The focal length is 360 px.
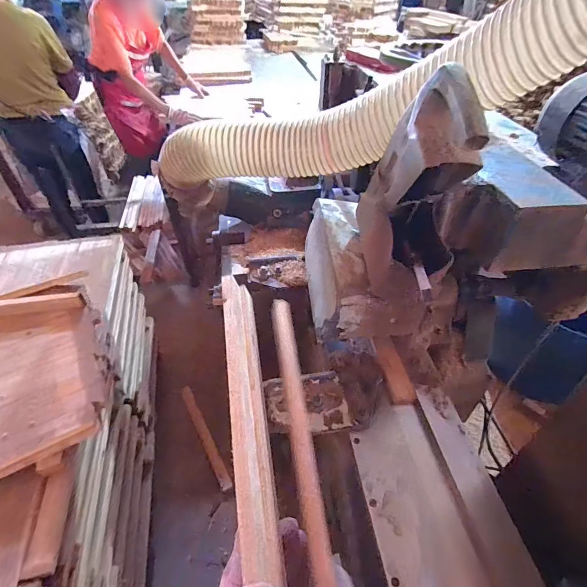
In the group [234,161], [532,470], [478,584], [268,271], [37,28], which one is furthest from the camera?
[37,28]

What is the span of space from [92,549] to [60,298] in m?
0.582

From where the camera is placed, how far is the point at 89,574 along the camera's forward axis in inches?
29.10

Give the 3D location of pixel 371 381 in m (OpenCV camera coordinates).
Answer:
(0.156, 0.175, 0.708)

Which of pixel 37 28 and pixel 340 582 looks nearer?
pixel 340 582

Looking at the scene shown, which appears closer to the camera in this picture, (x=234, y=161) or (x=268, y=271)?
(x=234, y=161)

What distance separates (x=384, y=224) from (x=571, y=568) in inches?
23.36

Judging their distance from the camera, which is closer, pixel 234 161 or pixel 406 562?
pixel 406 562

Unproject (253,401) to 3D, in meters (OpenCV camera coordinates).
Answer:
(-0.053, 0.144, 0.475)

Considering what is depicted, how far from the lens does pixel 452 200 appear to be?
0.645 meters

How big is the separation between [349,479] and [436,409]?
0.231m

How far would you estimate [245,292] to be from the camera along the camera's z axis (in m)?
0.591

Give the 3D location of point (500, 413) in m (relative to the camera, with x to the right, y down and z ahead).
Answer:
(0.938, 0.541, 1.599)

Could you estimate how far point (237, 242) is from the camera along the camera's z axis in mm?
1114

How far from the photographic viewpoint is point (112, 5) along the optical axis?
191.1 cm

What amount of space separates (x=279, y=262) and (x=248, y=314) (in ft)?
1.362

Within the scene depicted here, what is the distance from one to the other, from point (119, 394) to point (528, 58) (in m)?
1.216

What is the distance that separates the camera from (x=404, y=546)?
51.8cm

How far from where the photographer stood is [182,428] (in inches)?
58.21

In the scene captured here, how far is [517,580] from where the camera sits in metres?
0.475

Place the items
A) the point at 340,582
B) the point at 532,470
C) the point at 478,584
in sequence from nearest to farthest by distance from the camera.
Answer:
the point at 340,582 → the point at 478,584 → the point at 532,470

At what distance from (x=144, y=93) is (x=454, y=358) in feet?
7.457

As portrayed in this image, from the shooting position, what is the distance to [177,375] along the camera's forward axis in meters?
1.693
